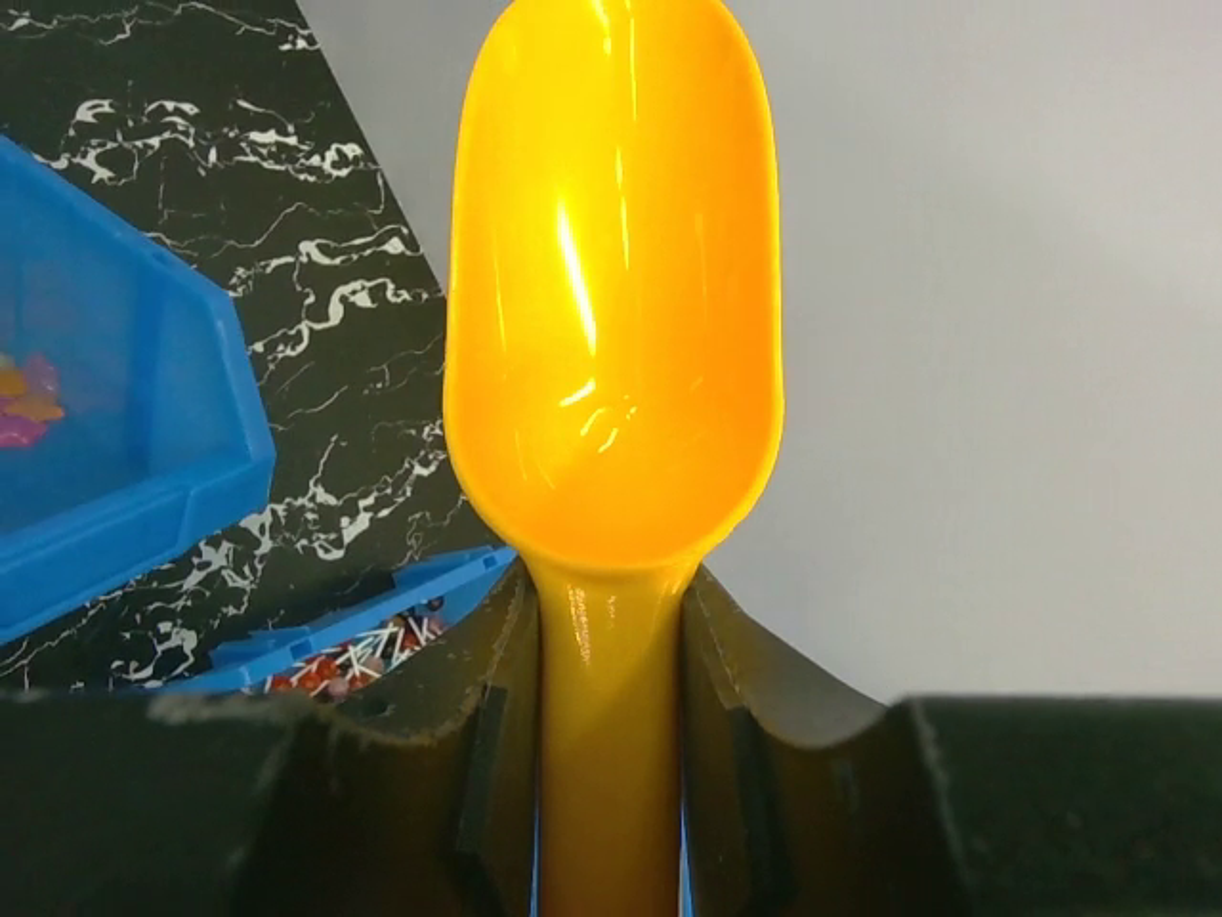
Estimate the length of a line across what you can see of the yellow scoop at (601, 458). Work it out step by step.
Real size ≈ 5.1 cm
Endpoints: (453, 458), (774, 458)
Size in pixels = 774 − 453 = 321 px
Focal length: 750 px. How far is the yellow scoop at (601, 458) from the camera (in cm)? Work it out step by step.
Depth = focal length × real size ÷ size in pixels = 750 × 5.1 ÷ 321 = 11.9 cm
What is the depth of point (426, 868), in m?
0.061
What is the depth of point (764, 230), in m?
0.124
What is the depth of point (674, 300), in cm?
12.5
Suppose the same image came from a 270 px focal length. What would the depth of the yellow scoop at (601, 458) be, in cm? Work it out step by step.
Depth = focal length × real size ÷ size in pixels = 270 × 5.1 ÷ 321 = 4.3 cm
